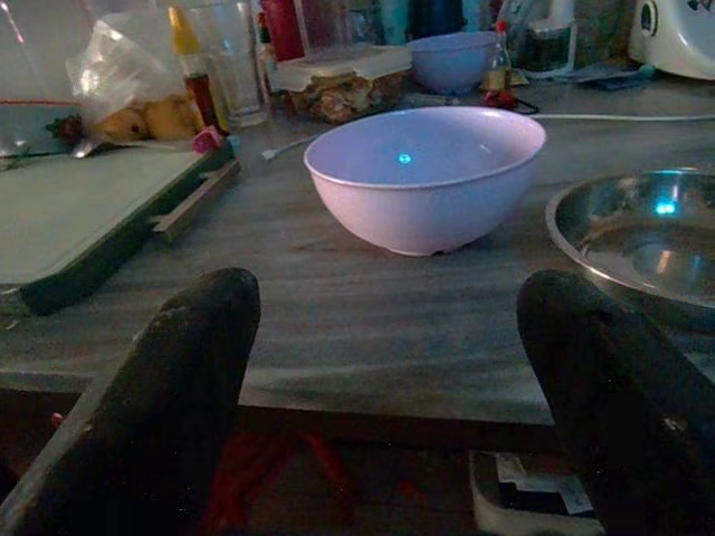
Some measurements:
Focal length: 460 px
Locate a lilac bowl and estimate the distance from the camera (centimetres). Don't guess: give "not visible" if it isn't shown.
column 426, row 174, 31.0 centimeters
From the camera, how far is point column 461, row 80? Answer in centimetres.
Maybe 56.2 centimeters.
